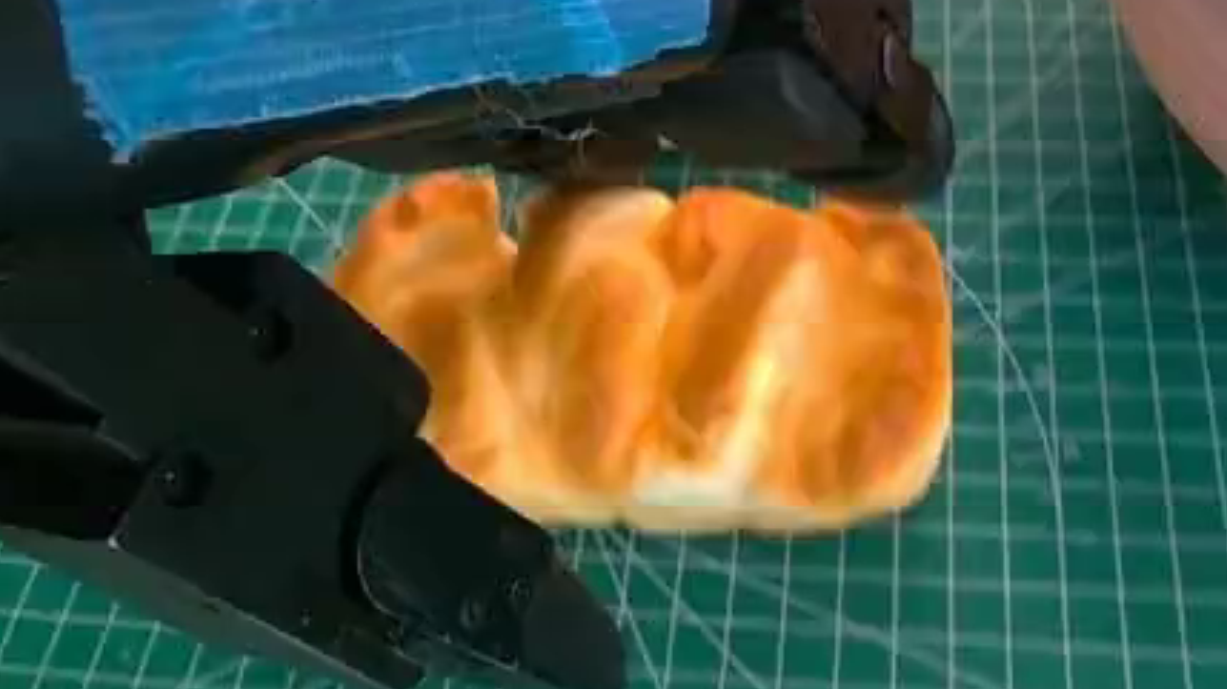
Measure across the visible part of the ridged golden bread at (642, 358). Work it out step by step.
Real span ~ 5.7 cm
Edges: (635, 529), (650, 189)
Span in pixels = sqrt((650 - 635)**2 + (529 - 189)**2) = 340 px
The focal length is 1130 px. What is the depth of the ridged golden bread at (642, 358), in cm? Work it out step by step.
Distance from the camera = focal length * real span / span in pixels = 1130 * 5.7 / 340 = 18.9 cm
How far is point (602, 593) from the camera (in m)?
0.20
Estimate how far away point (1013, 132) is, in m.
0.25
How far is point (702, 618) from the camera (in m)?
0.20
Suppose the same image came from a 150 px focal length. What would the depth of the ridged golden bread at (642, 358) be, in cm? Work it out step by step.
Distance from the camera = focal length * real span / span in pixels = 150 * 5.7 / 340 = 2.5 cm
